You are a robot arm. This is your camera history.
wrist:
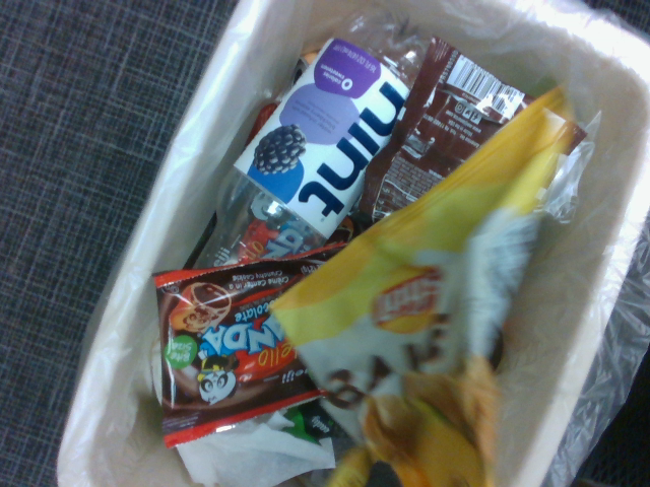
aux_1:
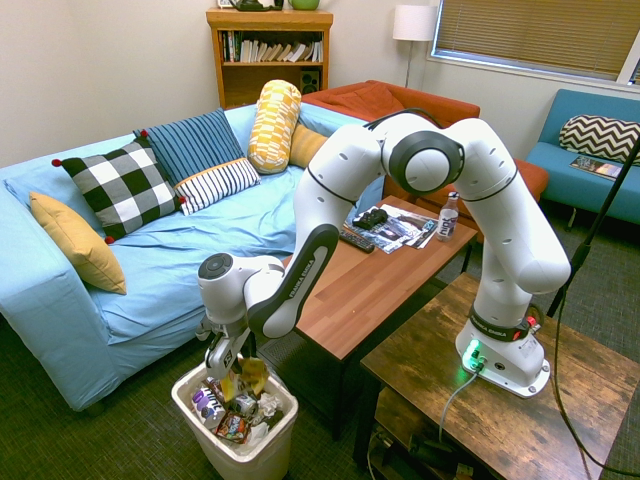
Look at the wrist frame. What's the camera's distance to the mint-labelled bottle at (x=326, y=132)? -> 36.2 centimeters
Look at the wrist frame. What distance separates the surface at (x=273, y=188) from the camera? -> 36.1 centimeters
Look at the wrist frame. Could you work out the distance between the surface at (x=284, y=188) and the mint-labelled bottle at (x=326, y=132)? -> 4.1 centimeters
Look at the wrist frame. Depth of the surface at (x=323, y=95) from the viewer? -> 36.2 centimeters
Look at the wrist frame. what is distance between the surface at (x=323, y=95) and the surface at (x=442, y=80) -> 7.2 centimeters
